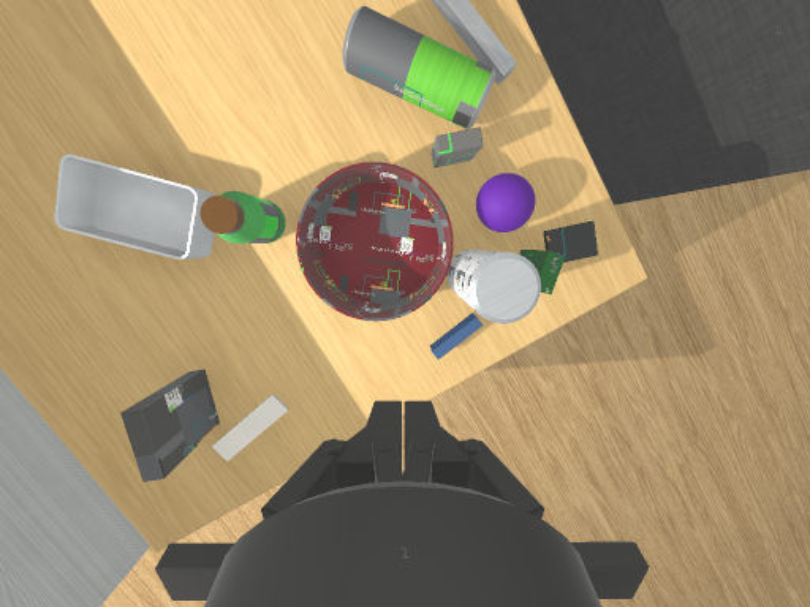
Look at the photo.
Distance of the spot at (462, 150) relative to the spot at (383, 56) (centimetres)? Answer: 10.5
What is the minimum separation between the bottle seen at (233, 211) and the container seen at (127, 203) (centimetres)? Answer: 2.6
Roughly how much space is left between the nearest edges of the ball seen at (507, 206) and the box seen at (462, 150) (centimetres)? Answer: 2.7
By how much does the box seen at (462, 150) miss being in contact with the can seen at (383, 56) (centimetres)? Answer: 0.9
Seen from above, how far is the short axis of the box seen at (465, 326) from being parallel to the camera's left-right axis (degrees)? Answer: 54
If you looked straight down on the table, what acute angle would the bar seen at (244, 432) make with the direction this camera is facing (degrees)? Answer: 53
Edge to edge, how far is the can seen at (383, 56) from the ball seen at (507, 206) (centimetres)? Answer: 5.1
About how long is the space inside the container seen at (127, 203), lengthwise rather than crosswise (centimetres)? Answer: 12.3
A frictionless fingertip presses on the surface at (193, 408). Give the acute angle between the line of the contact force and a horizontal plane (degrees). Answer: 0
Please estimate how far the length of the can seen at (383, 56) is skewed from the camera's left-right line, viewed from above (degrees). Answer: 23
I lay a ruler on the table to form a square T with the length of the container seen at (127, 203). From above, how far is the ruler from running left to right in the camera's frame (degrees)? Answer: 72
